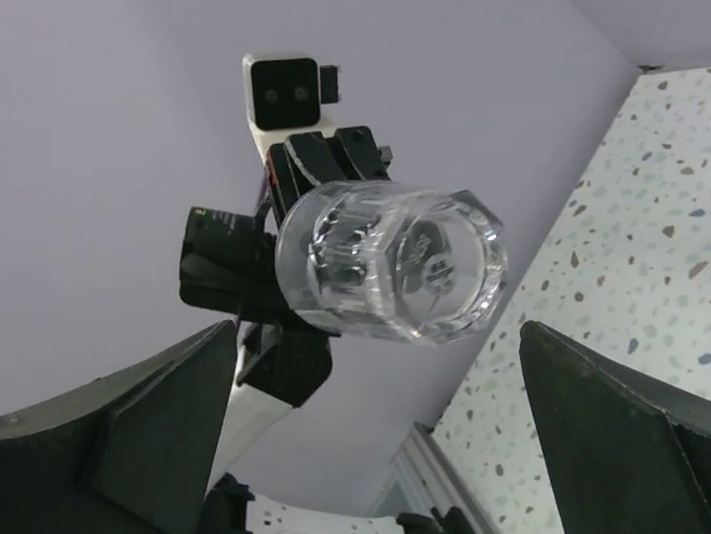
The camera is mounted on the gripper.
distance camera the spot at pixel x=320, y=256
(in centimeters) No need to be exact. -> Looks like 16 centimeters.
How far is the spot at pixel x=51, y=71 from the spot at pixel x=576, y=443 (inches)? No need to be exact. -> Estimated: 28 inches.
